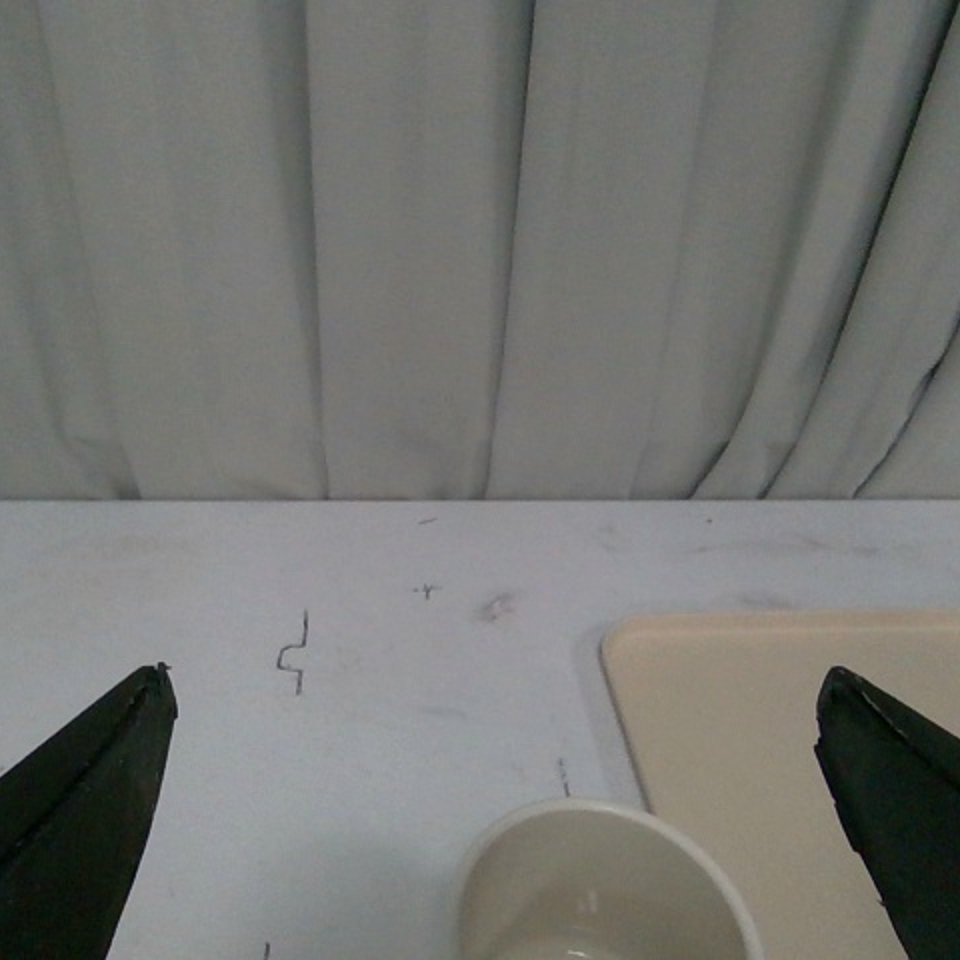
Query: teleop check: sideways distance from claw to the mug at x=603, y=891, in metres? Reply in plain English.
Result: Measured left/right from the fingertips, the mug at x=603, y=891 sits 0.065 metres right.
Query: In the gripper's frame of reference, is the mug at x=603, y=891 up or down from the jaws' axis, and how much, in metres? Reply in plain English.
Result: The up/down move of the end effector in its own frame that lines it up with the mug at x=603, y=891 is 0.211 metres down.
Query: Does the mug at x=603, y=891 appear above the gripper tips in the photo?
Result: No.
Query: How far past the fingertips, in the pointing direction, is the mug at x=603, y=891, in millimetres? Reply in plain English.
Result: For the fingertips to be even with the mug at x=603, y=891, the arm must advance 107 millimetres.
